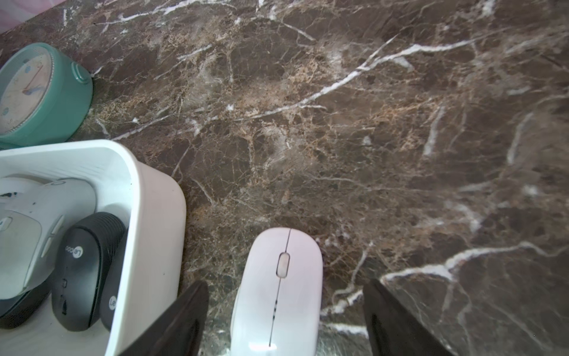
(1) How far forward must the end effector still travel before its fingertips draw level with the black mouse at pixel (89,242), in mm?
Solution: Looks like 70 millimeters.
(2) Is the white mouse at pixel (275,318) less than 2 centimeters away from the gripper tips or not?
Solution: no
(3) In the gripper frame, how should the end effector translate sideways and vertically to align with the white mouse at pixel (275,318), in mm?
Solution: To line the gripper up with the white mouse at pixel (275,318) in its own frame, it should move 5 millimeters left and 45 millimeters down.
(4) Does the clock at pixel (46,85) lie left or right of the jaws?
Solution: Left!
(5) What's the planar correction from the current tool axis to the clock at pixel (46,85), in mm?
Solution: Aligning the claw with the clock at pixel (46,85) in the gripper frame takes 277 millimeters left and 75 millimeters up.
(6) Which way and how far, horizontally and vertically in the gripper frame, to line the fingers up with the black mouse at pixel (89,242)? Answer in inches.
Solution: Aligning the claw with the black mouse at pixel (89,242) in gripper coordinates takes 6.8 inches left and 1.5 inches down.
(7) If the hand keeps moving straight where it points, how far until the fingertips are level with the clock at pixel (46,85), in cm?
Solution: Around 18.7 centimeters to go.
